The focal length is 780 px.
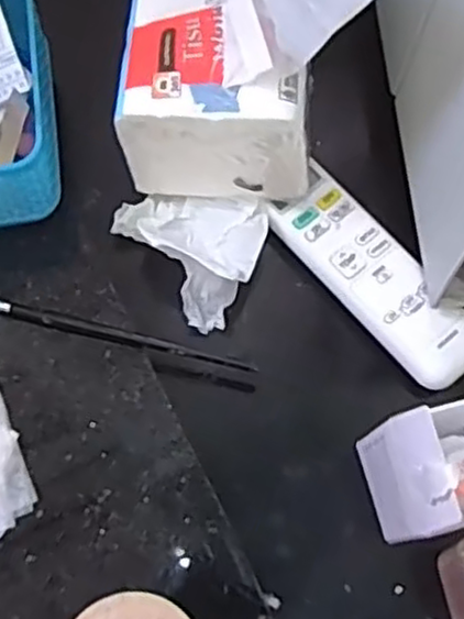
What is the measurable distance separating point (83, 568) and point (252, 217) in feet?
0.672

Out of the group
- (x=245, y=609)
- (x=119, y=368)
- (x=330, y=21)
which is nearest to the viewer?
(x=330, y=21)

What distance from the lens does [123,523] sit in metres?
0.384

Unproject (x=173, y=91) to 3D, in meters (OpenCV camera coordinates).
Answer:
(-0.030, -0.108, 0.386)

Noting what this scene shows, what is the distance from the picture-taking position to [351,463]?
0.416m

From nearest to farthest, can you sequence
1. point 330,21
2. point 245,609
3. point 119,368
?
point 330,21 < point 245,609 < point 119,368

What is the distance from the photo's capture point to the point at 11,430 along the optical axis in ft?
1.297

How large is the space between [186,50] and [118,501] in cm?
22.8

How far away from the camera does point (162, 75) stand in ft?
1.272

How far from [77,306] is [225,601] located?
16.8cm

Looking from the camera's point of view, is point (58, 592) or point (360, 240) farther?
point (360, 240)

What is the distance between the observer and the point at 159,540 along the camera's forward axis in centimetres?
38.2

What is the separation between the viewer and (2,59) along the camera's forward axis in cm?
39.3

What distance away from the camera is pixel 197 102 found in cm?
38.5

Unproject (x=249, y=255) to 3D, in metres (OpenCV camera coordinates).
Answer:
(0.009, -0.030, 0.431)

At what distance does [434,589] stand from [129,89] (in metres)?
0.294

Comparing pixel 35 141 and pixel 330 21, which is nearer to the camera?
pixel 330 21

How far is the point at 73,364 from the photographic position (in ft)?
1.346

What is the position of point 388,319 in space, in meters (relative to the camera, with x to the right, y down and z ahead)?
(0.084, 0.005, 0.423)

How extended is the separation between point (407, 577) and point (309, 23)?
0.274 metres

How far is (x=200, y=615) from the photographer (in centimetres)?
37.0

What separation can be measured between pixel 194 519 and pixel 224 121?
19.6 centimetres

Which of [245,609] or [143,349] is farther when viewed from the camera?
[143,349]
